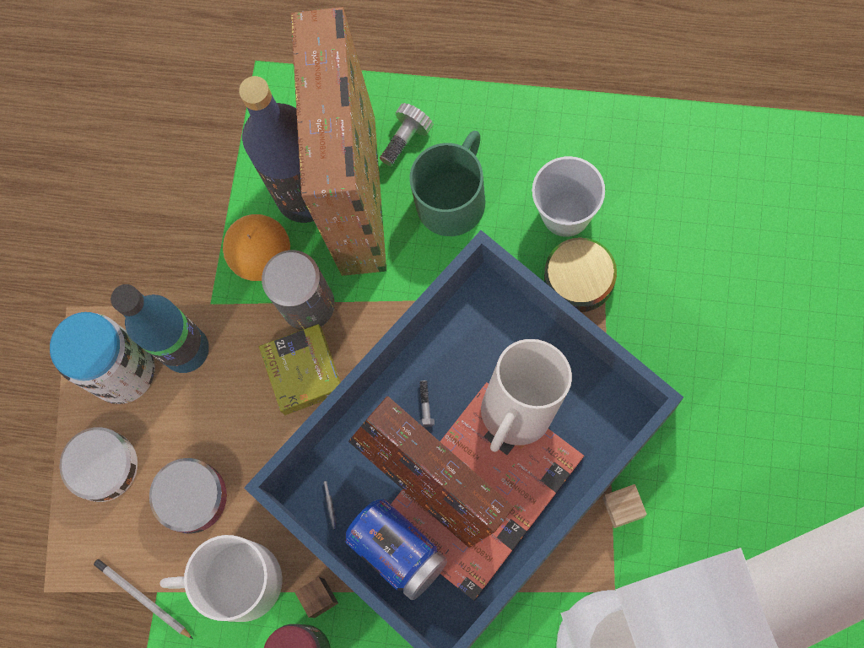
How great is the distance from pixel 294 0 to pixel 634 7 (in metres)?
0.704

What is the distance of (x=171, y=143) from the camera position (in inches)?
98.43

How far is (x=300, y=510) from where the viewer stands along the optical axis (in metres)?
1.427

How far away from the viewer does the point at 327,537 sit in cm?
141.7

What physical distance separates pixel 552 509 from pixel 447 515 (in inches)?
5.25

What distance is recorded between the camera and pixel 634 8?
2.500m

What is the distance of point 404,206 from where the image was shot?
1.515m

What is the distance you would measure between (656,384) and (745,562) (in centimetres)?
52.7

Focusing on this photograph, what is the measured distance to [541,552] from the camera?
1.324 m

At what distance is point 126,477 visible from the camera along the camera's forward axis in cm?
142.4

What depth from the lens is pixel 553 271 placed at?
1443 millimetres

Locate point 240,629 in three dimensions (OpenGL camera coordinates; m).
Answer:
(-0.220, -0.351, -1.402)

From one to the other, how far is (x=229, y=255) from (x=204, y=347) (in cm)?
11.5

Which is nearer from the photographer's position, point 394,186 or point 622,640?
point 622,640

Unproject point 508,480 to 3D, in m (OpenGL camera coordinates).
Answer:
(0.088, -0.180, -1.404)

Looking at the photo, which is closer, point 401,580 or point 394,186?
point 401,580
